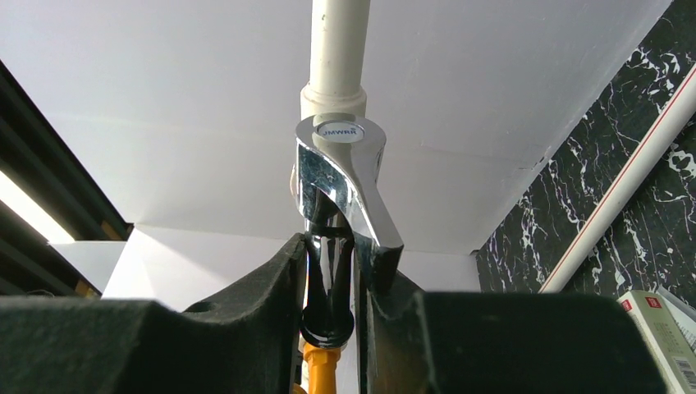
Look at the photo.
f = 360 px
Does the white pipe @ (679, 108) have to be shifted right or left in the frame to come in line with the gripper?
1) right
2) left
-> 2) left
Using the chrome faucet @ (341, 141) as the baseline, is the white pipe @ (679, 108) farther from the camera or closer to it?
1) closer
2) farther
-> 2) farther
As the image shows it, is the white pipe @ (679, 108) left or right of the chrome faucet @ (341, 141)?
1) left
2) right
-> 2) right
